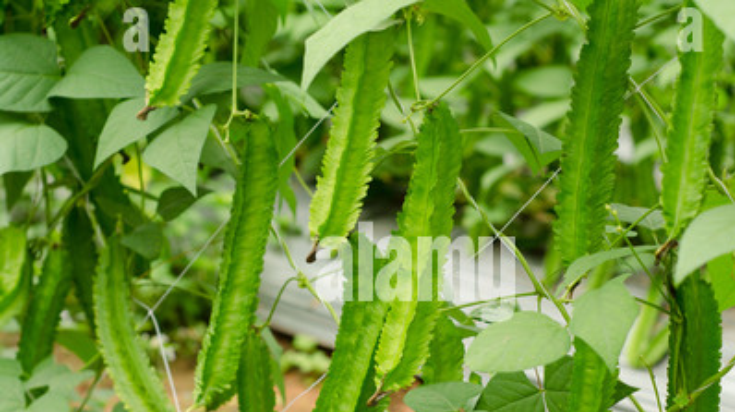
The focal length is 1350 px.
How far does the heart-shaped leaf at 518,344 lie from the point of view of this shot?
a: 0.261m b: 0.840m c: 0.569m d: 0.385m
b
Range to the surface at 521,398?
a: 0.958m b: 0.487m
a
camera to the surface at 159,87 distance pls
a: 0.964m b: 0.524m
a
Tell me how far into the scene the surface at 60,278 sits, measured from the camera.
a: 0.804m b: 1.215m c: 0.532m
b
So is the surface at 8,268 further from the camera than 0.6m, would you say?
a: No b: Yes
b
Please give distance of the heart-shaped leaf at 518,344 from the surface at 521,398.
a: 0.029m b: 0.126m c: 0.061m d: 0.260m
b
